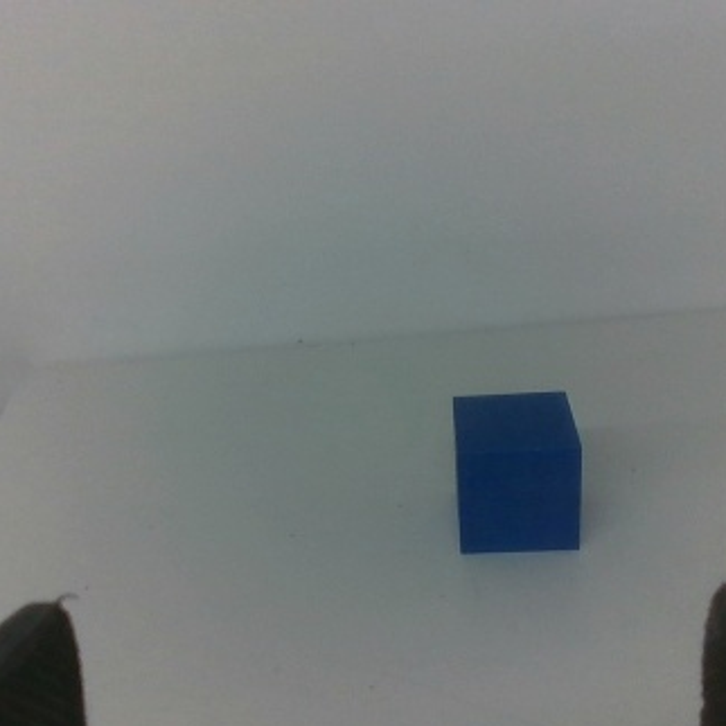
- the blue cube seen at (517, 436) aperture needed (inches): 1.9
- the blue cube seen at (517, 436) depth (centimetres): 41.1
